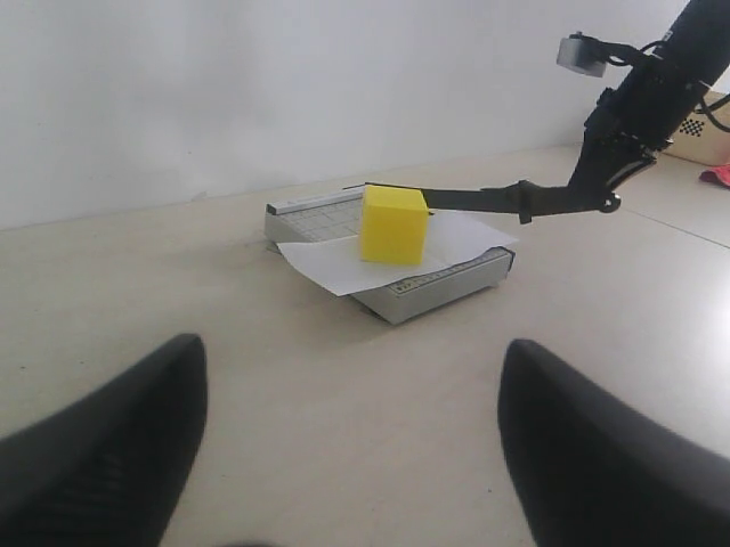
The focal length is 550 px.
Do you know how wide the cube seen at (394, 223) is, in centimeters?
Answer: Roughly 6.4 centimeters.
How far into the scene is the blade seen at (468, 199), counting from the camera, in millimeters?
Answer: Approximately 621 millimeters.
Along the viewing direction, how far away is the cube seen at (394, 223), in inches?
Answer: 21.1 inches or so.
